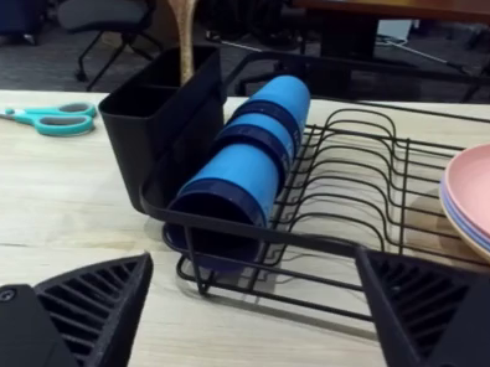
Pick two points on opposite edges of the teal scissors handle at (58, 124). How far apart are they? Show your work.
Actual span ≈ 8.5 cm
Endpoints: (28, 124), (93, 125)
Apparent span = √((93 - 28)² + (125 - 124)²) = 65 px
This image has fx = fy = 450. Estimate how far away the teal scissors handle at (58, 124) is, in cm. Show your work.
Distance from the camera = focal length × actual span / apparent span = 450 × 8.5 / 65 = 58.8 cm
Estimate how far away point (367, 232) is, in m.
0.42
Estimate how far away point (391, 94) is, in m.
2.66
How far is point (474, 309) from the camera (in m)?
0.13
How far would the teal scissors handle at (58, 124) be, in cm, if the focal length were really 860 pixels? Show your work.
Distance from the camera = focal length × actual span / apparent span = 860 × 8.5 / 65 = 112.5 cm
